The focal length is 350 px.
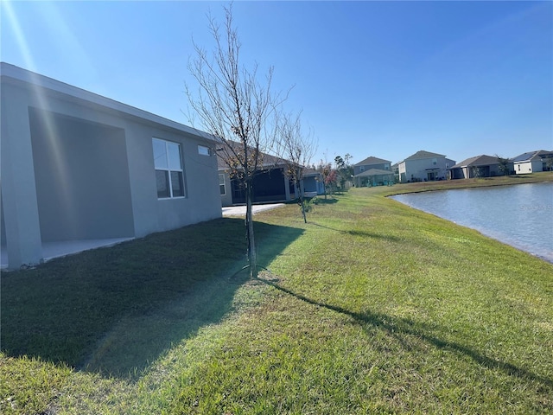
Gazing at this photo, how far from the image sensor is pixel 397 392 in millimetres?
2766

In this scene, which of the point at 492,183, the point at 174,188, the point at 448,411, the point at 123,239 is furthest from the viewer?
the point at 492,183

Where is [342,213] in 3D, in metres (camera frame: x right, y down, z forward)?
(3.39, 0.29, 17.72)

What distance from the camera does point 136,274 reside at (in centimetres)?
575

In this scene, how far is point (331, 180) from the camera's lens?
33375mm

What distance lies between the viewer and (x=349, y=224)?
1332 centimetres

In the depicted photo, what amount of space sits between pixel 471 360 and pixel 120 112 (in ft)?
27.0

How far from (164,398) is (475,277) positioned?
19.4 feet

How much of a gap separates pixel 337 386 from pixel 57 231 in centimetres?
912

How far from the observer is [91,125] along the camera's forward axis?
8633 millimetres

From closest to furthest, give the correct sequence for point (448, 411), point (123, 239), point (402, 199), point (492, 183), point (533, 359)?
point (448, 411) → point (533, 359) → point (123, 239) → point (402, 199) → point (492, 183)

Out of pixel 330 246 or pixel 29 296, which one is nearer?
pixel 29 296

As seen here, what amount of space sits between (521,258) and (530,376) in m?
7.45

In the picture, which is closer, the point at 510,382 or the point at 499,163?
the point at 510,382

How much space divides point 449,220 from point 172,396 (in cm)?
2060

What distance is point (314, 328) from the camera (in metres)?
3.84

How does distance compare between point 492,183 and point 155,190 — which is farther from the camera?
point 492,183

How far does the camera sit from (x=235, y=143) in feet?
20.8

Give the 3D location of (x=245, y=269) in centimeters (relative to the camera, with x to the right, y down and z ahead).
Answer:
(-57, 114, 638)

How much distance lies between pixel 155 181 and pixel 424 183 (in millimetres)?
60185

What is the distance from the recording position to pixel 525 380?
2961 mm

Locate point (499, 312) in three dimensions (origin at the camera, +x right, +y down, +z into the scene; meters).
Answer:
(2.93, 1.38, 4.54)

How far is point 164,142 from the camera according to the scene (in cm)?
1041
